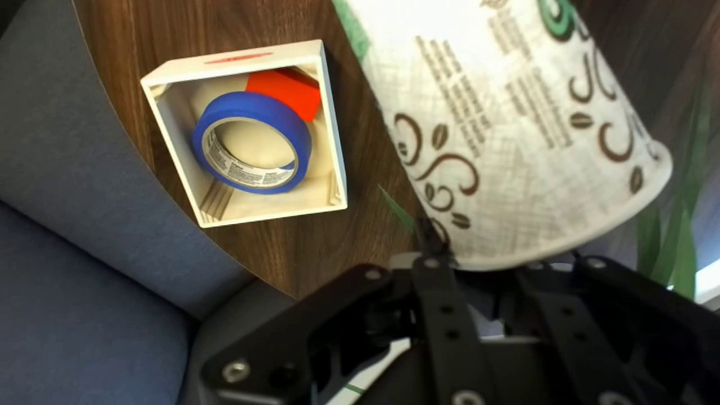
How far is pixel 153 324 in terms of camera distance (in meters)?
1.267

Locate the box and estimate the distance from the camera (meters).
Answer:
(188, 70), 0.310 meters

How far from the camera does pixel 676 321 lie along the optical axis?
99 mm

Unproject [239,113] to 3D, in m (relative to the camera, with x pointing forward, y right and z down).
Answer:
(0.323, -0.094, -0.069)

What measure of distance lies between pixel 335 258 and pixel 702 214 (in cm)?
41.6

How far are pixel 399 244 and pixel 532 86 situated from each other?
0.357m

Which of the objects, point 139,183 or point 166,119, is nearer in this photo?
point 166,119

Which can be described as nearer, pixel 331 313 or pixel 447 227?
pixel 331 313

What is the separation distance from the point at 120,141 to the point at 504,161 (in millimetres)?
1117

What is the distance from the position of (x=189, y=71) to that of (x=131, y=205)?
96.1cm

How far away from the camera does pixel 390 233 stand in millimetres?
456

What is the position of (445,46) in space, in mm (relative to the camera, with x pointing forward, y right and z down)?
(121, 25, -46)

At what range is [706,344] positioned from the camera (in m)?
0.092

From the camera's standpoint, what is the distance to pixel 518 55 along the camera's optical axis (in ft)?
0.383

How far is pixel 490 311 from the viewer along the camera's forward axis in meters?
0.112

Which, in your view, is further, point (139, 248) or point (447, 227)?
point (139, 248)

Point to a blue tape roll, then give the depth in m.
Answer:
(253, 103), 0.326 m

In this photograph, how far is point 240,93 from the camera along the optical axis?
0.332 m

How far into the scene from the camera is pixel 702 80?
38.0 centimetres
